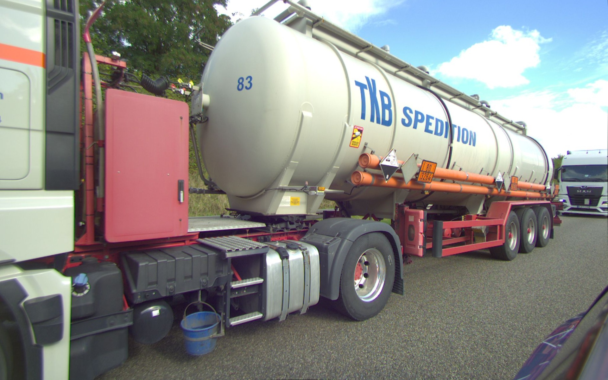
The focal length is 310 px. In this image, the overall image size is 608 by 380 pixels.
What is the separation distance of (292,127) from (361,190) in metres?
1.84

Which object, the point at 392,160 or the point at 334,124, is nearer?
the point at 334,124

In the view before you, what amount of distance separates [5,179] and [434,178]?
5261mm

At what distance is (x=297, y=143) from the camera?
331 cm

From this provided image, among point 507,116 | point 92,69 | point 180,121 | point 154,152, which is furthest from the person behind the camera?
point 507,116

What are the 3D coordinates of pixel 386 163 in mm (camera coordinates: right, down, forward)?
(1044, -270, 3794)

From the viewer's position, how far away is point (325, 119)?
11.3ft

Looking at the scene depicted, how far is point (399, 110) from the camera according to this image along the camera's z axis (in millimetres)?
4239

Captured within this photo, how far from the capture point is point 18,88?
1.69 meters

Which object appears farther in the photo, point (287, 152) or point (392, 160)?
point (392, 160)

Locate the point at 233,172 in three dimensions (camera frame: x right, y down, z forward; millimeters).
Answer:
(-774, -153, 3650)

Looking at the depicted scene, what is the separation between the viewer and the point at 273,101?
3145 millimetres

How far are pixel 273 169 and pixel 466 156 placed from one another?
4.04m

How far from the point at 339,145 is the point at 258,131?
995 mm

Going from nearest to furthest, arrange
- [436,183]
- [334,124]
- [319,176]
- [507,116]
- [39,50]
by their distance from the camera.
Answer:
[39,50] → [334,124] → [319,176] → [436,183] → [507,116]

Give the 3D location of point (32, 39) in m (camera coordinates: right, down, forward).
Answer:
(-1.48, -0.79, 1.75)

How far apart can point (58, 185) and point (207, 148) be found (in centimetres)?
215

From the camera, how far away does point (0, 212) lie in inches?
64.6

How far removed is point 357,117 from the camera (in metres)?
3.75

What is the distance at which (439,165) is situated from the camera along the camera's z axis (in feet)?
17.1

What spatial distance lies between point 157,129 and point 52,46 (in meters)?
0.79

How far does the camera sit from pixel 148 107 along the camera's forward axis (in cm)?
239

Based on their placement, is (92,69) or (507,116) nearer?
(92,69)
